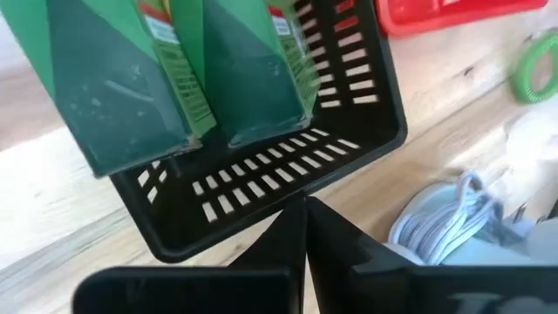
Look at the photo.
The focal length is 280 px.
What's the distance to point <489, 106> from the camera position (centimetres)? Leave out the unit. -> 23.2
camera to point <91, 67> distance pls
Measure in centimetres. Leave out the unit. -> 7.2
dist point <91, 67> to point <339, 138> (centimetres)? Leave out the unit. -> 10.2
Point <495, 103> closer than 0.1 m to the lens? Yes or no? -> No
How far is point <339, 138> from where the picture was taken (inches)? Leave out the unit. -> 5.4
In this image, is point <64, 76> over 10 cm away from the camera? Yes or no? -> No
